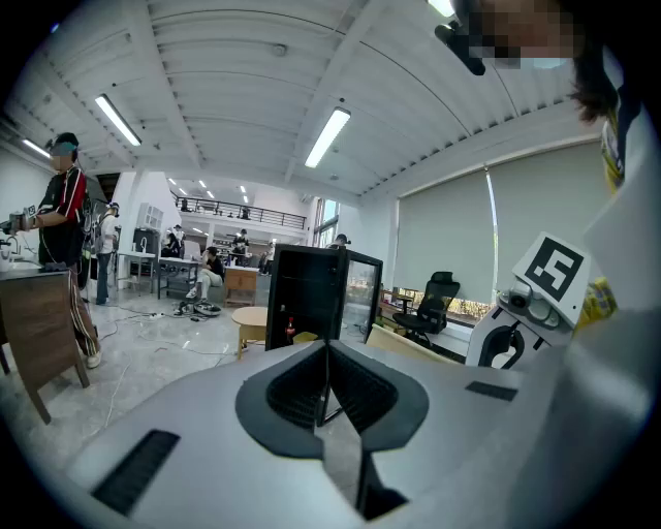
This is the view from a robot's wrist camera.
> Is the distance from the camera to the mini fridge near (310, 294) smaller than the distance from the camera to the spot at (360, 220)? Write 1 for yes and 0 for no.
1
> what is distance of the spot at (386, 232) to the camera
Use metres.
Roughly 2.94m.
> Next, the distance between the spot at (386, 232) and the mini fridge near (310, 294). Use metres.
Roughly 2.51m.
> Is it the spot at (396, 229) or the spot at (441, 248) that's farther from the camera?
That's the spot at (396, 229).
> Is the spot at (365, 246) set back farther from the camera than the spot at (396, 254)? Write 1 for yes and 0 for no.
1
